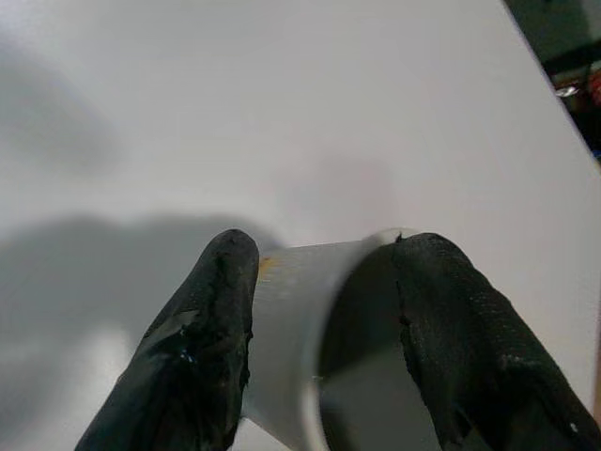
i need the depth for the spot at (x=25, y=33)
No need to be exact. Reply in plain English. -> Approximately 133 millimetres.
Depth of the spot at (x=175, y=298) from the viewer? No need to be exact. Reply in plain English. -> 71 millimetres or so.
Looking at this photo, would you say the spot at (x=16, y=43) is nearer to the camera than the spot at (x=200, y=93)? True or false? -> True.
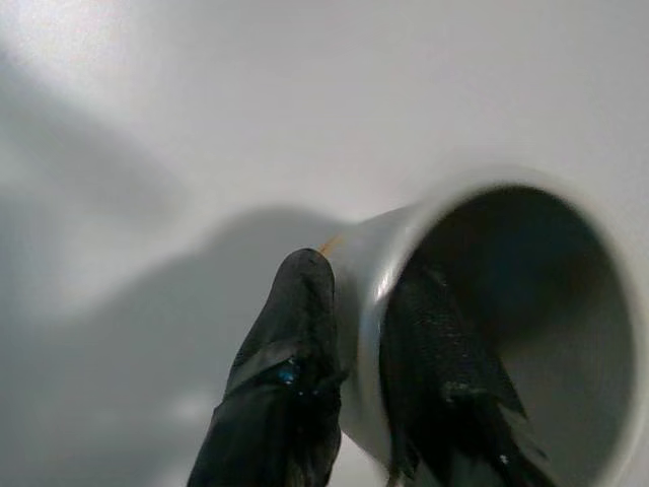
i need the depth for the spot at (x=138, y=124)
No need to be exact. Reply in plain English. -> Approximately 139 millimetres.
Depth of the spot at (x=81, y=325) from the viewer? No need to be exact. Reply in plain English. -> 130 millimetres or so.
